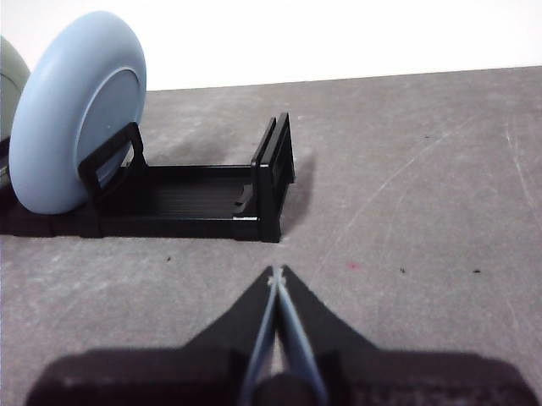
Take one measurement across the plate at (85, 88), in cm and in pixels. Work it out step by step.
Real size ≈ 17.4 cm
Edge pixels: (18, 197), (130, 29)
Size in the image = √((130 − 18)² + (197 − 29)²) = 202 px
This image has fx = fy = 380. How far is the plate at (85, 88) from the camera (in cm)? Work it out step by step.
Distance = focal length × real size / size in the image = 380 × 17.4 / 202 = 32.7 cm
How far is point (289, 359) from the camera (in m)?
0.10
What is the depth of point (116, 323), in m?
0.28
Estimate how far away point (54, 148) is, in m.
0.30
